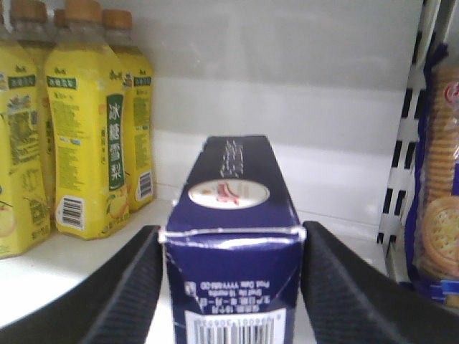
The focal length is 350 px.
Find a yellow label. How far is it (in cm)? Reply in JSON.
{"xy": [83, 74], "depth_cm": 30.1}
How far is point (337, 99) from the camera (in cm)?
35.7
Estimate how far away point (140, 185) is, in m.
0.407
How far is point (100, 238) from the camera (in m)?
0.343
